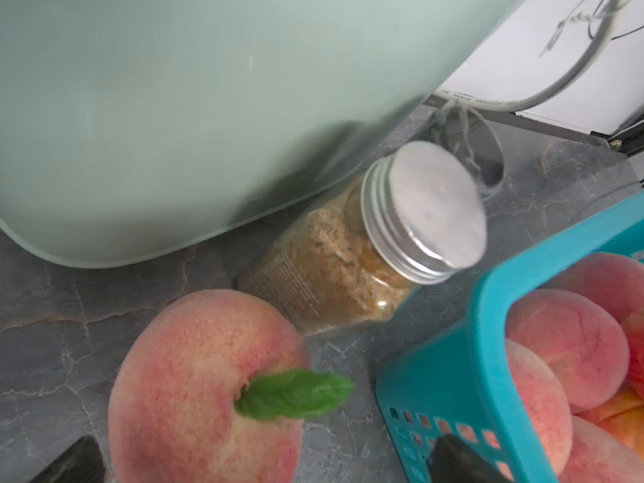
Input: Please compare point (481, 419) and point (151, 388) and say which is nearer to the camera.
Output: Point (151, 388)
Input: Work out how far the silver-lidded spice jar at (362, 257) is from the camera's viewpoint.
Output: 12.3 cm
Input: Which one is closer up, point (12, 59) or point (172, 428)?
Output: Point (12, 59)
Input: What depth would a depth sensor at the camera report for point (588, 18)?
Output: 42.5 cm
